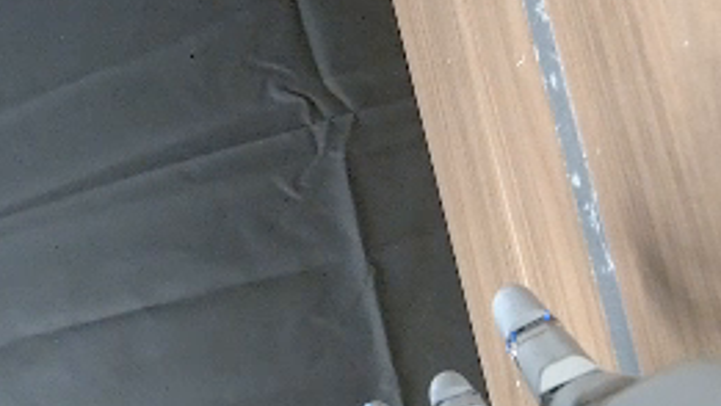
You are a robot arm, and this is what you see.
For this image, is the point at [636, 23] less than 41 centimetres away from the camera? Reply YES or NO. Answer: YES.
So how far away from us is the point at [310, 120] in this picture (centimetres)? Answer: The point at [310, 120] sits about 52.6 centimetres away.
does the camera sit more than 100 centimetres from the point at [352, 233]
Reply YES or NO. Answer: NO.
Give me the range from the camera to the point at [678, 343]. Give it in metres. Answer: Somewhere near 0.211 metres.
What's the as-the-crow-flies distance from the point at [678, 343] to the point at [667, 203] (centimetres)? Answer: Straight line: 4.4 centimetres.
